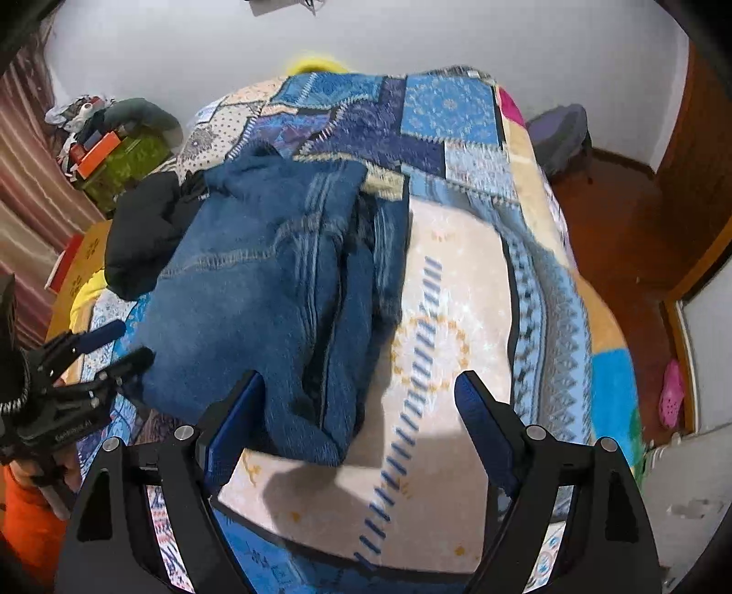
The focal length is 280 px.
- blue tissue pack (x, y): blue tissue pack not visible
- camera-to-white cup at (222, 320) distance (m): not in view
- foreground pick, pixel (253, 380) vs pixel (435, 374): pixel (253, 380)
- bedspread position in the image: (453, 320)
